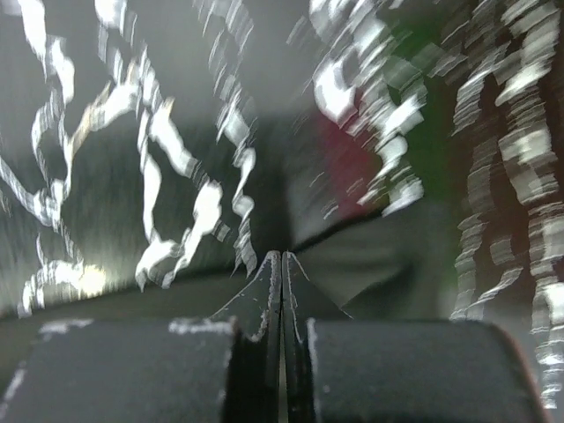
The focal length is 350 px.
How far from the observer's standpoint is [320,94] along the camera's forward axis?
0.18 metres

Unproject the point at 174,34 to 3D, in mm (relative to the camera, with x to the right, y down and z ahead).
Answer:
(-53, -86, 163)

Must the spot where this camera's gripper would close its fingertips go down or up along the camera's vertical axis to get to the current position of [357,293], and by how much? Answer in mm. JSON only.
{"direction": "down", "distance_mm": 23}

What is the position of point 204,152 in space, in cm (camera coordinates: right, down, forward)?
(-4.0, -3.1, 17.1)

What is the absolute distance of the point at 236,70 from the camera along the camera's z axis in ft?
0.56

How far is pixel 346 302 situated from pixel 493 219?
4.04 inches

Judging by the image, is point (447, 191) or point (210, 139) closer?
point (210, 139)

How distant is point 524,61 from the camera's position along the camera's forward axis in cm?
19.9

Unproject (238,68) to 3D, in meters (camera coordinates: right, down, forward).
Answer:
(-0.023, -0.073, 0.170)

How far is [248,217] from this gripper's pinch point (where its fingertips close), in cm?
3.8

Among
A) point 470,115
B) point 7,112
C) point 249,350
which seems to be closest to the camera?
point 249,350

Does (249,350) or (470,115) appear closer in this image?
(249,350)

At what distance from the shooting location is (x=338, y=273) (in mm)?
187

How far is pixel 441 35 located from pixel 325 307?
0.18 m

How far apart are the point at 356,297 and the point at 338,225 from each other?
41 mm

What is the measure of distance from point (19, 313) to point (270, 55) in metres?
0.17

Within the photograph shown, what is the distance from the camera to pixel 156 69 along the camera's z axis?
16.3 centimetres

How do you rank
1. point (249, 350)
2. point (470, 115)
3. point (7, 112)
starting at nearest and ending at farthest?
1. point (249, 350)
2. point (7, 112)
3. point (470, 115)

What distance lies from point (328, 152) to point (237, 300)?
0.11 m

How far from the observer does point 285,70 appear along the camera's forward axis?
0.572 ft

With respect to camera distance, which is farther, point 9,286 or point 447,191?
point 447,191

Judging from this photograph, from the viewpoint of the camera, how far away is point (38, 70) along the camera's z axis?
0.15 metres

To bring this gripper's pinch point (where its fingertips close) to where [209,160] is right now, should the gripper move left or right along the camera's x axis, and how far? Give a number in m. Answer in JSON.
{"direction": "left", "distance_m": 0.036}

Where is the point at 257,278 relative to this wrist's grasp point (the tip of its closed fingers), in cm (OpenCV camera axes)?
(-0.7, 0.1, -3.9)

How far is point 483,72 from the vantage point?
195 millimetres

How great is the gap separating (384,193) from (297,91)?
0.07 metres

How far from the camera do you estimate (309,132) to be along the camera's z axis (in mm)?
180
